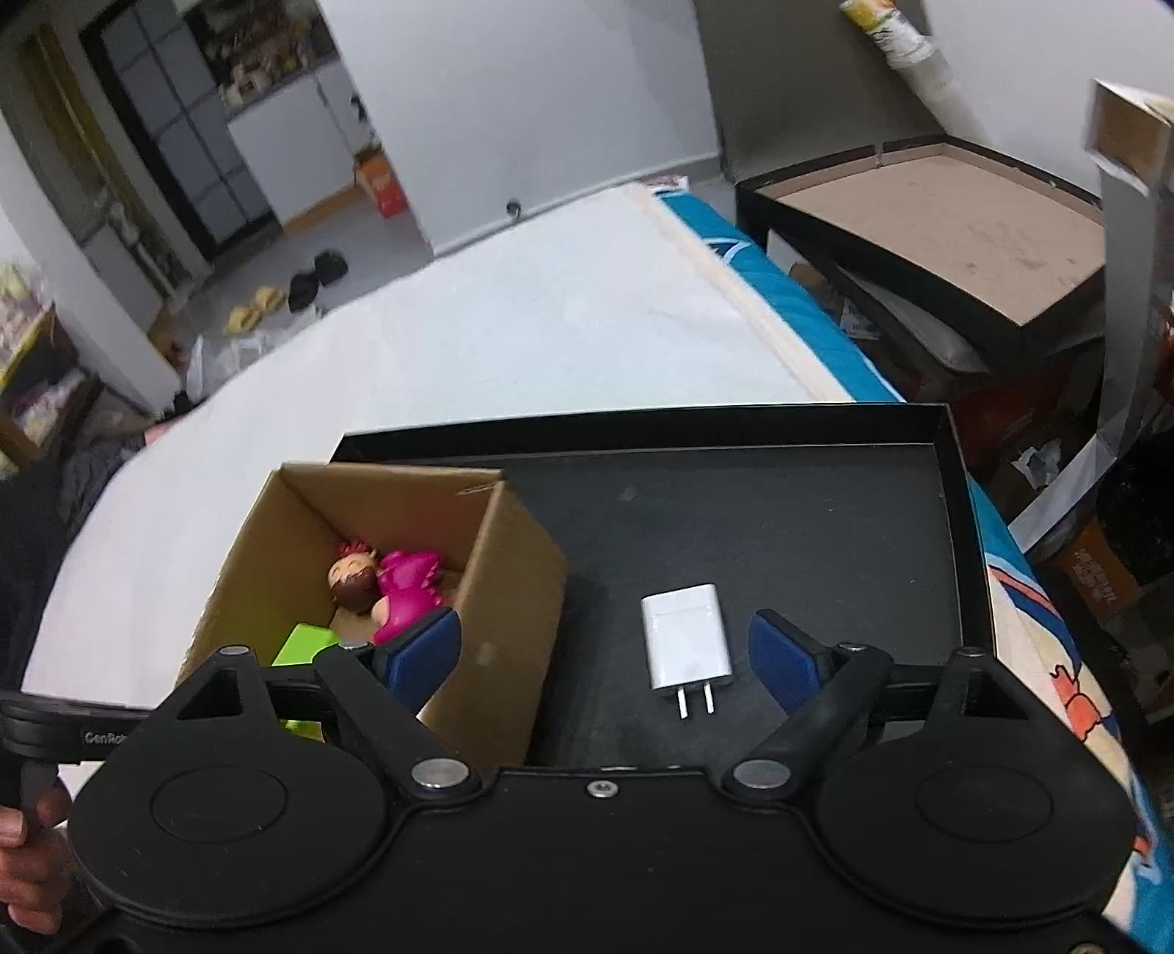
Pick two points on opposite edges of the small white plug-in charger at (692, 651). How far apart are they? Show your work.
Physical span: about 3.5 cm
Endpoints: (647, 660), (728, 645)
Apparent span = sqrt((728 - 647)^2 + (660 - 645)^2) = 82 px
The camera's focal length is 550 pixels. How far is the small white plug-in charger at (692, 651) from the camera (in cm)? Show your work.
Depth = focal length * physical span / apparent span = 550 * 3.5 / 82 = 23.5 cm
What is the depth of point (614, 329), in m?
0.38
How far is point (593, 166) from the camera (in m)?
1.28
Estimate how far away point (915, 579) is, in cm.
22.7
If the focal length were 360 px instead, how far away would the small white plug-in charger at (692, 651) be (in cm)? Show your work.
Depth = focal length * physical span / apparent span = 360 * 3.5 / 82 = 15.4 cm
